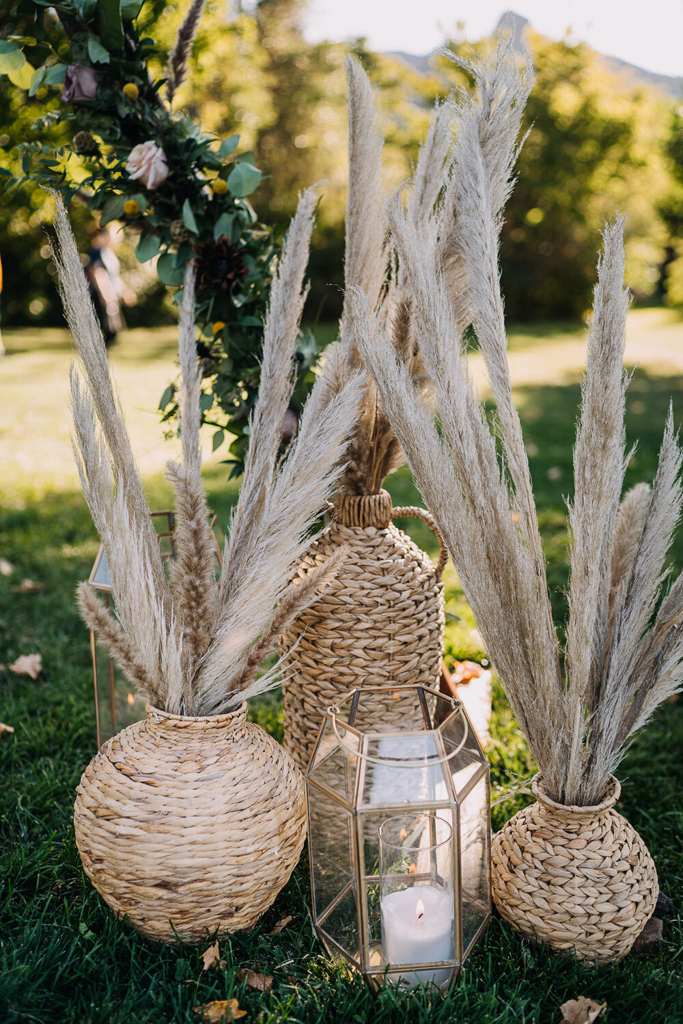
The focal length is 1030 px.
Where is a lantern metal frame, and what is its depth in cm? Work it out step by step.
Pixel: (367, 811)
Edge pixels: (397, 685), (403, 986)
Apparent size = sqrt((403 - 397)**2 + (986 - 685)**2) = 301 px
True size ~ 31.4 cm
Depth = focal length * true size / apparent size = 1030 * 31.4 / 301 = 107.4 cm
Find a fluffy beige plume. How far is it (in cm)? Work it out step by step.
Pixel: (595, 492)
Edge pixels: (574, 790), (619, 217)
Apparent size = sqrt((619 - 574)**2 + (790 - 217)**2) = 575 px
True size ~ 59.0 cm
Depth = focal length * true size / apparent size = 1030 * 59.0 / 575 = 105.7 cm
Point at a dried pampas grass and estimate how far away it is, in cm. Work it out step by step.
Pixel: (268, 521)
Edge pixels: (198, 714), (304, 194)
Apparent size = sqrt((304 - 198)**2 + (714 - 194)**2) = 531 px
True size ~ 57.8 cm
Depth = focal length * true size / apparent size = 1030 * 57.8 / 531 = 112.1 cm
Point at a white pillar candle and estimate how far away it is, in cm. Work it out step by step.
Pixel: (418, 932)
Edge pixels: (414, 886), (422, 984)
Apparent size = sqrt((422 - 414)**2 + (984 - 886)**2) = 98 px
True size ~ 10.1 cm
Depth = focal length * true size / apparent size = 1030 * 10.1 / 98 = 106.2 cm
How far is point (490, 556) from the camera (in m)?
1.078
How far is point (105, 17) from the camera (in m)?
1.261
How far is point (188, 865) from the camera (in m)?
1.051
